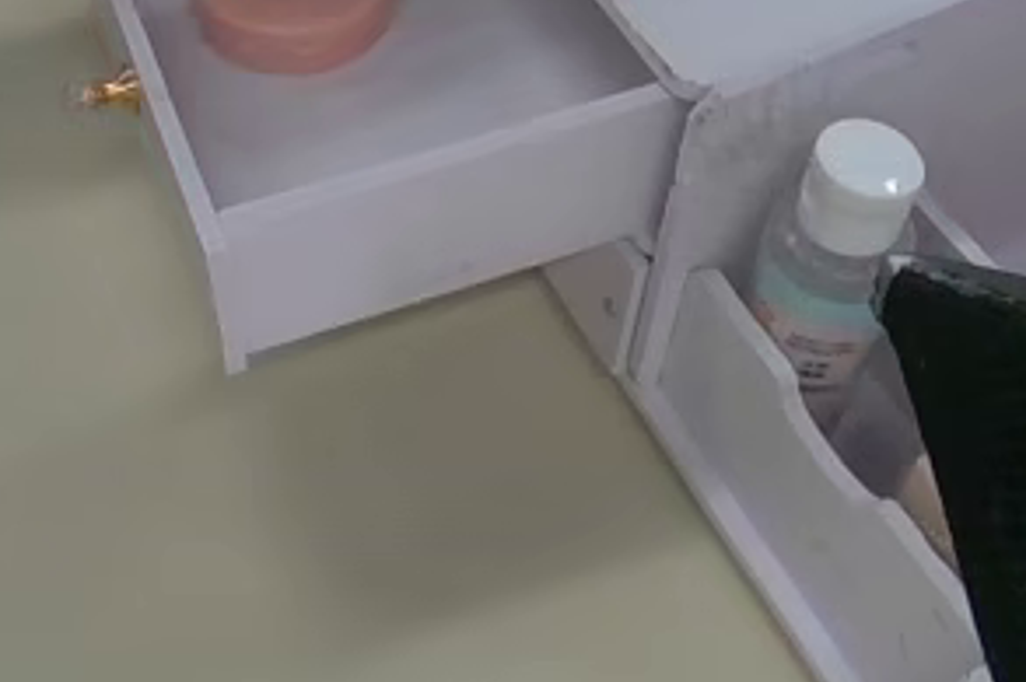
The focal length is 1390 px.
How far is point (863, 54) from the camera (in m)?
0.30
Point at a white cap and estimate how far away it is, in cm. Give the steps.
Position in the image: (863, 176)
Edge pixels: (830, 251), (886, 127)
Apparent size = √((886 − 830)² + (251 − 127)²) = 136 px
True size ≈ 2.8 cm
Depth = focal length × true size ÷ apparent size = 1390 × 2.8 ÷ 136 = 28.6 cm
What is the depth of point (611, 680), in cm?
32.6
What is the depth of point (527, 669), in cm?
32.8
